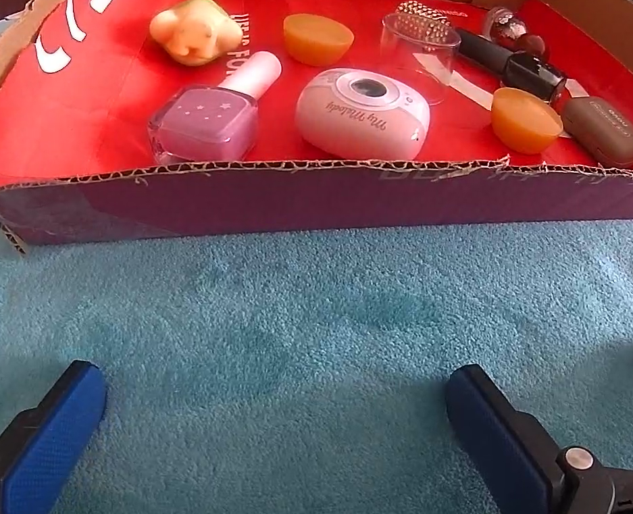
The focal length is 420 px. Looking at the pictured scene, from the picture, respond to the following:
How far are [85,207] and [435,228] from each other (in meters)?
0.12

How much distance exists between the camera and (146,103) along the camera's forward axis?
16.5cm

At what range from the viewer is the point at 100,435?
0.09 m

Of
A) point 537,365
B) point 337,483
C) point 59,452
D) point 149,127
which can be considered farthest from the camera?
point 149,127

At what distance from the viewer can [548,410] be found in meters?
0.11

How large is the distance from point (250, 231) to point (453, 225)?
0.07 metres

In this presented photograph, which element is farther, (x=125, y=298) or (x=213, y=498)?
(x=125, y=298)

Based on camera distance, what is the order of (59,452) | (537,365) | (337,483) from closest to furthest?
(59,452) < (337,483) < (537,365)

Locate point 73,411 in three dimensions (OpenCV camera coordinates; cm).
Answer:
(-5.6, 3.7, 8.2)

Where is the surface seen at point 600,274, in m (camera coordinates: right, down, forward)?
(0.117, 0.008, 0.142)

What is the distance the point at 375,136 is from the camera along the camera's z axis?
0.463 ft

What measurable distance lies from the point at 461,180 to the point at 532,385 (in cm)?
6.6

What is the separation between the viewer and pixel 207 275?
0.418 feet

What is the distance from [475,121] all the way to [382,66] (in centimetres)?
5.3

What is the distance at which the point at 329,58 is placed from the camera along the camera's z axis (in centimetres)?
19.5

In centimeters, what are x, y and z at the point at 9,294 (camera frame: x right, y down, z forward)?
(-10.4, 1.4, 11.4)

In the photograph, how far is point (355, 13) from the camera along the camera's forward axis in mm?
258

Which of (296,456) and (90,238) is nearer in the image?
(296,456)

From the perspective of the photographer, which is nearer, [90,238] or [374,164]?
[374,164]

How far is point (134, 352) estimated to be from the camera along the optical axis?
109 mm

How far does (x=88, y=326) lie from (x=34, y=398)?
2.9cm

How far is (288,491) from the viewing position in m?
0.09
